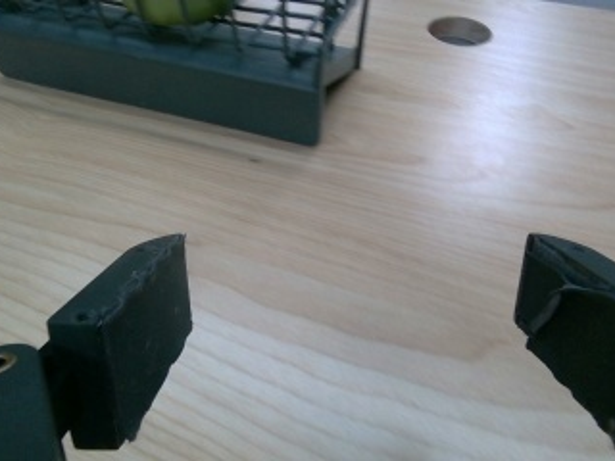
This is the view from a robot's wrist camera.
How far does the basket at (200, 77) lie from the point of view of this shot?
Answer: Approximately 22.8 cm.
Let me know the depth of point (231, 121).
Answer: Approximately 24.4 cm.
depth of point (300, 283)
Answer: Approximately 18.2 cm.
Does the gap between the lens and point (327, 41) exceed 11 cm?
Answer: Yes.
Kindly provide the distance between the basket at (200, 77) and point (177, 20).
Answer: Approximately 3.1 cm.
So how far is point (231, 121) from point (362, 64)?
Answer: Approximately 11.0 cm.
